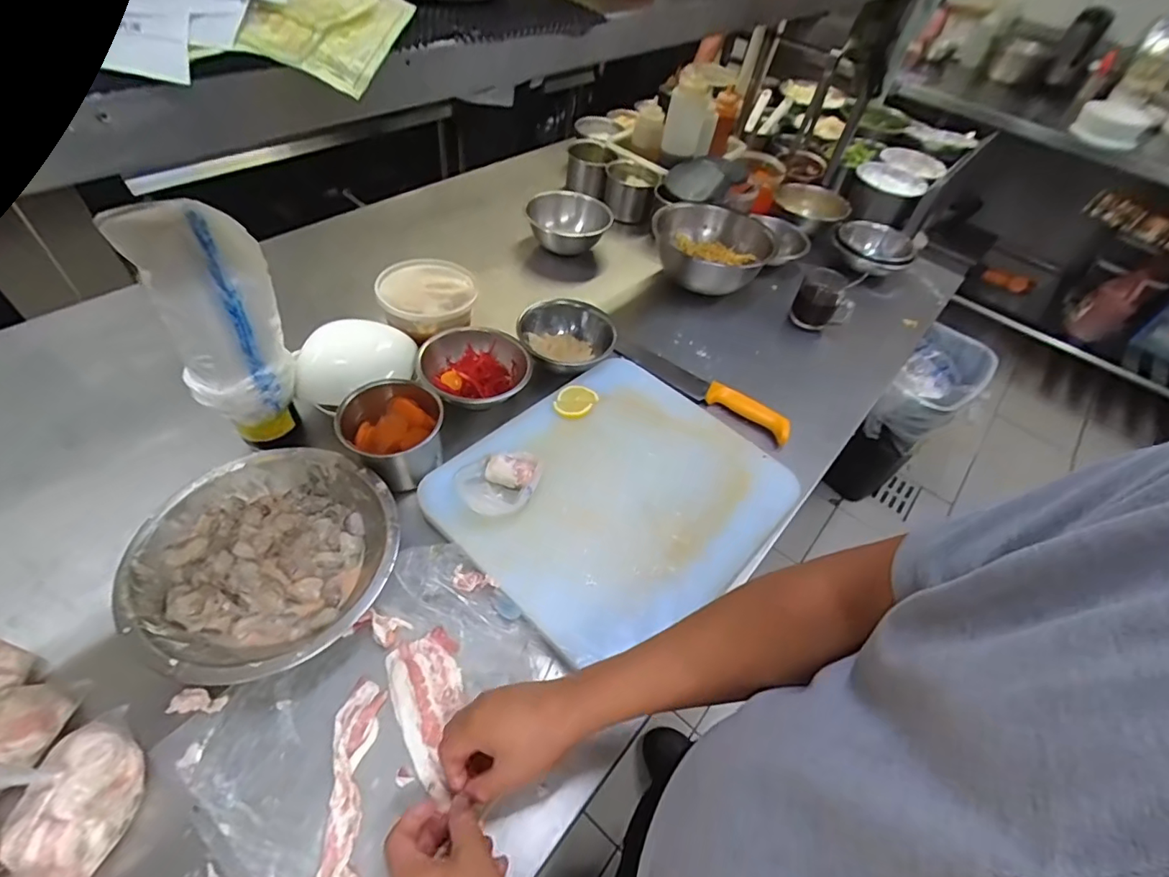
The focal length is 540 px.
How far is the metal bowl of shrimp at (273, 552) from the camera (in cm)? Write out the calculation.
Edges: (117, 567), (394, 567)
Physical span ≈ 29.1 cm
Span in pixels = 394 - 117 = 277 px
Distance = focal length × physical span / span in pixels = 540 × 29.1 / 277 = 56.7 cm
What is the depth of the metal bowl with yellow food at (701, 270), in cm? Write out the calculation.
Edges: (655, 242), (776, 242)
Physical span ≈ 23.7 cm
Span in pixels = 776 - 655 = 121 px
Distance = focal length × physical span / span in pixels = 540 × 23.7 / 121 = 105.8 cm
